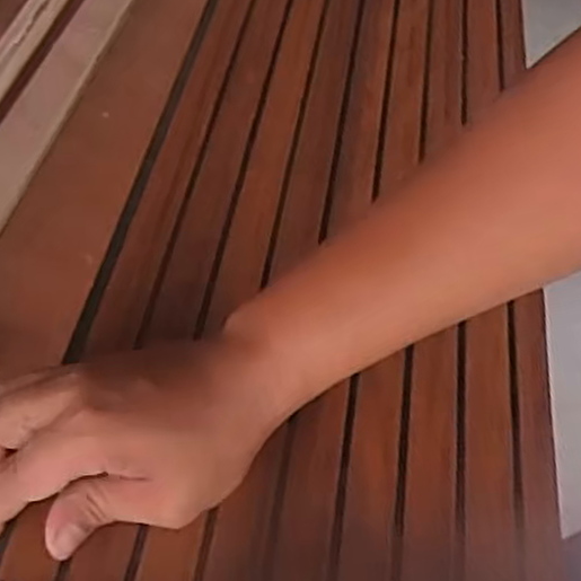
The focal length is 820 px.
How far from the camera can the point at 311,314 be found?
38.2cm

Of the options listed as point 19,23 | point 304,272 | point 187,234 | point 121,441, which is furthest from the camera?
point 19,23

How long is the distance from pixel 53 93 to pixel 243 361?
12.23 inches

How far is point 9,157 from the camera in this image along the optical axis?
534mm

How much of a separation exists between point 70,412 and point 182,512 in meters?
0.067

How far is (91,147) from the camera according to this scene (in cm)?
58.6

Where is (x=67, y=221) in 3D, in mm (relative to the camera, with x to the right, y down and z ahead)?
(-152, -47, 540)

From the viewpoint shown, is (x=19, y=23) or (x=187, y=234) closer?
(x=187, y=234)

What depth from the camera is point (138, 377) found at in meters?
0.367

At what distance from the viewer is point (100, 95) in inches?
24.16

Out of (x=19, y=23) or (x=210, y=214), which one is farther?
(x=19, y=23)

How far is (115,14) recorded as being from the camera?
67.7cm

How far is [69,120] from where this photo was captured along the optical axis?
0.586m

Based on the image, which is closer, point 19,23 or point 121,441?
point 121,441

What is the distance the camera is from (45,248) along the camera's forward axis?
52.0 centimetres

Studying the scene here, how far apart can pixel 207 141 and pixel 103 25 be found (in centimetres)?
18.2

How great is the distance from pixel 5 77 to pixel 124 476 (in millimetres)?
342

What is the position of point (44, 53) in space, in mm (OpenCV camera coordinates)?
(-187, -181, 595)

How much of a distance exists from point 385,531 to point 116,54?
1.378 feet

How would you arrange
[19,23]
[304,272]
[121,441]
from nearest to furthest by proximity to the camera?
1. [121,441]
2. [304,272]
3. [19,23]

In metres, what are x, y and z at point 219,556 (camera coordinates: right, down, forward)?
(-0.034, 0.124, 0.390)

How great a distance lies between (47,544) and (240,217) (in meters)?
0.242

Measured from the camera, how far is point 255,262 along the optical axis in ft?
1.654
